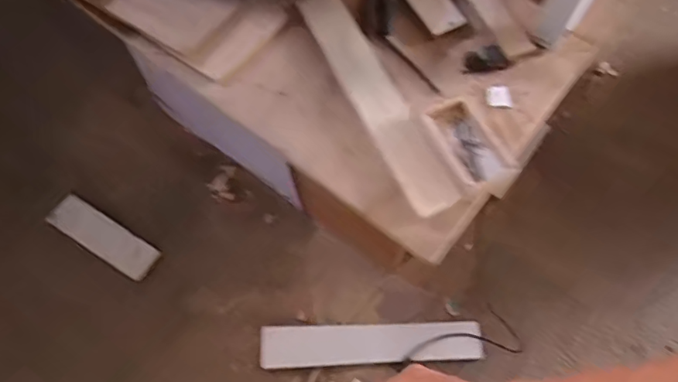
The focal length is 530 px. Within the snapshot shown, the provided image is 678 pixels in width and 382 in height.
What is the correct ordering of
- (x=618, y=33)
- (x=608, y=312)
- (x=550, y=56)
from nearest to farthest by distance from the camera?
(x=550, y=56) → (x=608, y=312) → (x=618, y=33)

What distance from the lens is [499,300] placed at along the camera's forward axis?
1.361 m

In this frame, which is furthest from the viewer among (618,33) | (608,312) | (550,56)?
(618,33)

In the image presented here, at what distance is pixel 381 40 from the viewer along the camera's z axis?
2.733 ft

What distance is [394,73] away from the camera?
822 millimetres

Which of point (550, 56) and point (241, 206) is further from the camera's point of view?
point (241, 206)

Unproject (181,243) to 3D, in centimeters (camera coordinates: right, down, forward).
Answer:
(-43.3, 14.7, 148.0)

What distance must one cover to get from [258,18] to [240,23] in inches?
1.20

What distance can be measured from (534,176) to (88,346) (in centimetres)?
128.1

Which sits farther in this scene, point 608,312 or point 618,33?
point 618,33

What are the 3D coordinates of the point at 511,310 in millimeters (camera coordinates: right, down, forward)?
(448, 309, 1337)

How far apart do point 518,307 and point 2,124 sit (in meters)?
1.474

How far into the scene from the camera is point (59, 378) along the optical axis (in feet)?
4.455

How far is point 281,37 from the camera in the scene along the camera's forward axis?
0.850 meters

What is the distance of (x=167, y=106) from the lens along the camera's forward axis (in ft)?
5.212

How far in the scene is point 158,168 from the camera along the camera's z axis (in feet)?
5.088

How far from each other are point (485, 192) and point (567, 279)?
0.806 m

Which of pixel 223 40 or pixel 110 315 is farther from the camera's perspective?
pixel 110 315

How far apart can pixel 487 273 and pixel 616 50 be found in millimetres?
902

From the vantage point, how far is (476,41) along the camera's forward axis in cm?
83.6

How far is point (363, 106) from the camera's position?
0.800 metres

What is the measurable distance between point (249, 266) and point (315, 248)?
0.613 feet

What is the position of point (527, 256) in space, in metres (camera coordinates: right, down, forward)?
(0.512, 0.178, 1.404)
